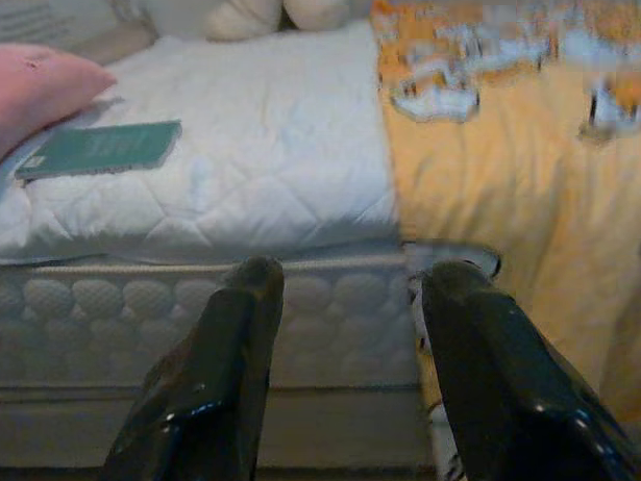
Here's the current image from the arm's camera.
**What's the 3D distance pixel (204, 199) to pixel (427, 434), in metres?**
0.49

**quick check: pixel (440, 151) or pixel (427, 434) closer to cam?**
pixel (440, 151)

**How far would I have to move to get from pixel (224, 157) to pixel (440, 151) in a straight line, in metres?**
0.29

**What distance is pixel (187, 206) from the camera at, in metres?**
0.52

**Are the camera and pixel (3, 270) less than 0.3 m apart? Write 1 for yes and 0 for no.**
0

**Camera-to-pixel (224, 157) range, in metres?**
0.58

**What is the direct line distance between pixel (601, 171) and pixel (187, 206), in metres?**
0.48

**Estimate the distance from the camera to pixel (204, 199). Give it in metres.**
0.53

